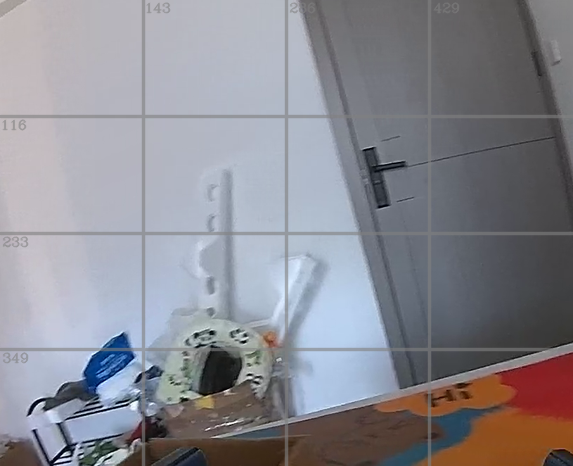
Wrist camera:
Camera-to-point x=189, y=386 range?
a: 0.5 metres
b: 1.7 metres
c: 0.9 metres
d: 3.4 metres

b

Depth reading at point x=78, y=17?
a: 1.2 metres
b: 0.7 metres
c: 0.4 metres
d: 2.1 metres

d

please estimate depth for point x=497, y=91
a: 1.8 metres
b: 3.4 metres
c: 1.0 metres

a

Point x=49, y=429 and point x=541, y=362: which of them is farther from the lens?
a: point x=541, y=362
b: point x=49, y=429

b

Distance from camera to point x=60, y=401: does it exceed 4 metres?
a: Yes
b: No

b

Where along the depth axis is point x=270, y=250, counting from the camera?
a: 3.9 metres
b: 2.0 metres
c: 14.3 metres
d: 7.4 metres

b

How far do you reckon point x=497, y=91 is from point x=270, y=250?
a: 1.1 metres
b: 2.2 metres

a

